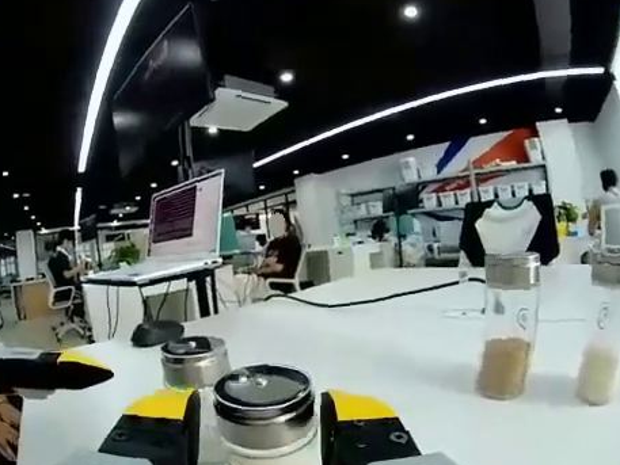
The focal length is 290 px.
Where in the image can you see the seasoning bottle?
(266, 464)

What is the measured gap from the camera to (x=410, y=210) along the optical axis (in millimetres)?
3714

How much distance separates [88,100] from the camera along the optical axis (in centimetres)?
199.0

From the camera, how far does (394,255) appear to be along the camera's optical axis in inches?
159.72

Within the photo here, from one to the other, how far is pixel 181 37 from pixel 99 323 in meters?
1.81

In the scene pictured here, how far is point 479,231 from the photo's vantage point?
1.05 metres

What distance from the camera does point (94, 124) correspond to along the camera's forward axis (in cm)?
239.9

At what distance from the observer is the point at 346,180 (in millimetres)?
5734

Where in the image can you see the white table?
(535, 461)

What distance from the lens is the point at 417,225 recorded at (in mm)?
3787

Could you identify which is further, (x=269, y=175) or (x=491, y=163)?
(x=269, y=175)

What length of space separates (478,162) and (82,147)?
6.19 meters

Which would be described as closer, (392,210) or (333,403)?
(333,403)

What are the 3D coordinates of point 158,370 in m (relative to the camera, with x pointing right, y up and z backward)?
(-0.188, -0.174, -0.294)

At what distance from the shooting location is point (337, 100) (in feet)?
12.79

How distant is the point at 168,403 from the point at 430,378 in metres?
0.26

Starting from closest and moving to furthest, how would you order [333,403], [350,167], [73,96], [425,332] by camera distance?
[333,403], [425,332], [73,96], [350,167]

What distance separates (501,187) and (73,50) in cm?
581.7

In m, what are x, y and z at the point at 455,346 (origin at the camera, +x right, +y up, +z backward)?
(0.193, -0.137, -0.314)
